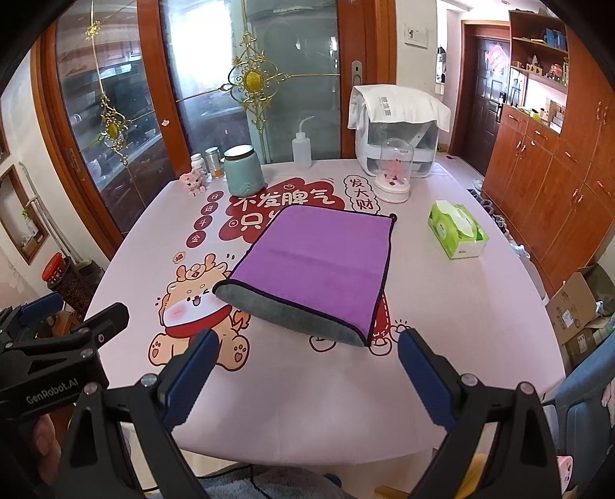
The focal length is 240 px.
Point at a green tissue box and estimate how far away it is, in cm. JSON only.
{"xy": [460, 234], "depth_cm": 42.6}
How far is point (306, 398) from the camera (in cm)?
30.7
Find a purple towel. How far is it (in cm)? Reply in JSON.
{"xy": [319, 262], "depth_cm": 47.6}
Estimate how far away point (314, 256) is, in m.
0.49
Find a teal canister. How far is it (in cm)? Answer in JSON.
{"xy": [242, 165], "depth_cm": 59.7}
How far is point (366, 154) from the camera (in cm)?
65.2
